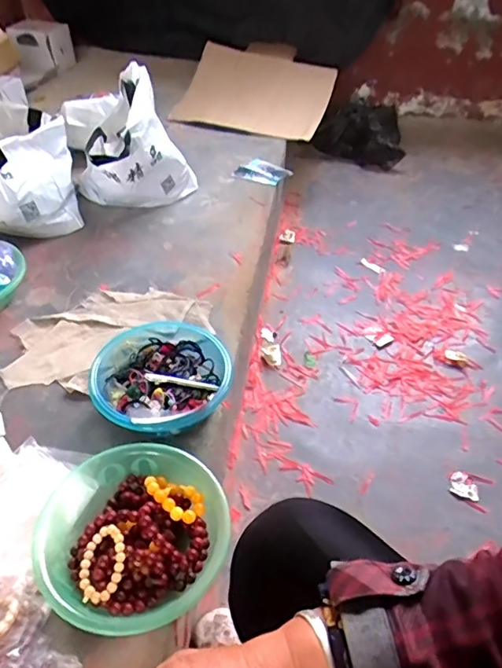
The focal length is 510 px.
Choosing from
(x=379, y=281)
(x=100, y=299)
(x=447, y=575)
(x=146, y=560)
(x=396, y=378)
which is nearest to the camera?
(x=447, y=575)

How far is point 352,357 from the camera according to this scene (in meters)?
1.221

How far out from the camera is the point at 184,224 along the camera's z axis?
1.306 m

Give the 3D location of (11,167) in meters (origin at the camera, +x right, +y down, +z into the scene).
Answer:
(-0.542, -0.378, 1.155)

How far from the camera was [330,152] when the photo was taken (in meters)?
2.245

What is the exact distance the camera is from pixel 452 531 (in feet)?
3.072

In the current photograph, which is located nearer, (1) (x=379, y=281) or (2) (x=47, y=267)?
(2) (x=47, y=267)

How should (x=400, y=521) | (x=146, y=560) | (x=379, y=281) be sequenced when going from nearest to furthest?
(x=146, y=560)
(x=400, y=521)
(x=379, y=281)

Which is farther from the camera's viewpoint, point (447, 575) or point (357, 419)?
point (357, 419)

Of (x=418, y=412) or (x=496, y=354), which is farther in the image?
(x=496, y=354)

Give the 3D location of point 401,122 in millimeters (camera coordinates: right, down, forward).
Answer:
(732, -1030, 2479)

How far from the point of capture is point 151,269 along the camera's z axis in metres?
1.150

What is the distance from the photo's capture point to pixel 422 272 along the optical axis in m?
1.470

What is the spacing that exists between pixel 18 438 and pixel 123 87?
95.2cm

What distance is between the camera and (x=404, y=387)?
1.159 metres

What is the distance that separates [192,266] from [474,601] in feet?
3.085

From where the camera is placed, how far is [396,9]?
2.158 meters

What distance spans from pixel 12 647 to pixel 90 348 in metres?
0.521

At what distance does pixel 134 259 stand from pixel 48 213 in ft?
0.803

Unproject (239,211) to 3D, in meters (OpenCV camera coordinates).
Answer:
(-0.029, -0.315, 1.312)

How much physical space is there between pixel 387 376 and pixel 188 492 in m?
0.631

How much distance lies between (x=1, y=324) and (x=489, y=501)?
1.002m

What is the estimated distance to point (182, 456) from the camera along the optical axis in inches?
28.61
